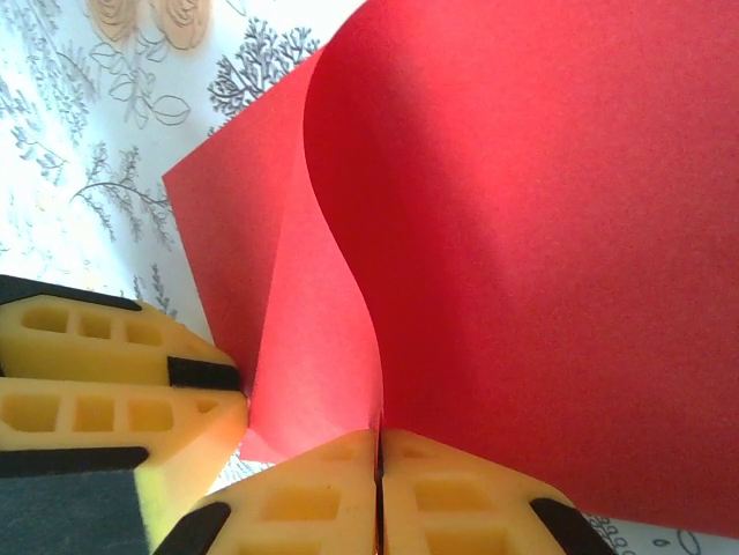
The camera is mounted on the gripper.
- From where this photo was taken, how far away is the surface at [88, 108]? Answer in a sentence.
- The distance between the lens and the surface at [88, 108] is 16.7 centimeters.
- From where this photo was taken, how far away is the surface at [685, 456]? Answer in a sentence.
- The distance between the lens and the surface at [685, 456] is 6.4 centimeters.
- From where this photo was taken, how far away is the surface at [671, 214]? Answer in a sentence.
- The distance between the lens and the surface at [671, 214] is 5.9 centimeters.
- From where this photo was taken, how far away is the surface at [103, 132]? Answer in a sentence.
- The distance between the lens and the surface at [103, 132] is 16.4 centimeters.
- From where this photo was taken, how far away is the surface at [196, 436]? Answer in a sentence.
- The distance between the lens and the surface at [196, 436] is 10.8 centimeters.
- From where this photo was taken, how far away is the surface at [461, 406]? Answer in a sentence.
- The distance between the lens and the surface at [461, 406] is 8.6 centimeters.
